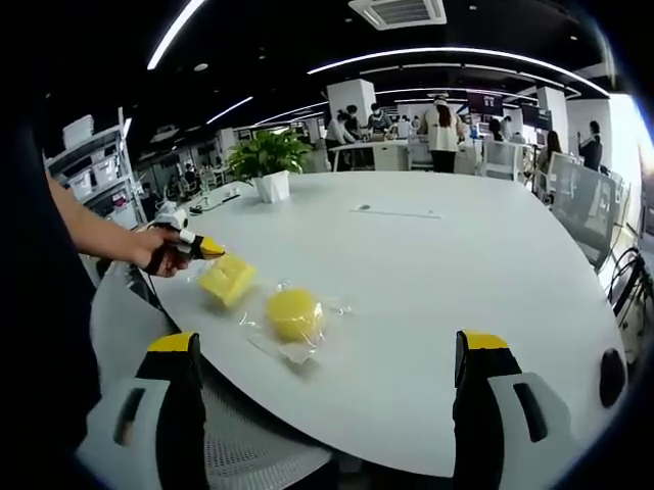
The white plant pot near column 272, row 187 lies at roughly 89 centimeters from the camera.
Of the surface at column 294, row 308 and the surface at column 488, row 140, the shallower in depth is the surface at column 294, row 308.
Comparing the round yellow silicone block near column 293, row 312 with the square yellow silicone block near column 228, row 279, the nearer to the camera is the round yellow silicone block.
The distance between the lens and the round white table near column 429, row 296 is 31 centimeters.
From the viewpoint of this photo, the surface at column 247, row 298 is 38 centimeters away.
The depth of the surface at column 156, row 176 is 443 centimeters.
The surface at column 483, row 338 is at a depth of 8 centimeters.
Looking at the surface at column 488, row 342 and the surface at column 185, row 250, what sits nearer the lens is the surface at column 488, row 342.
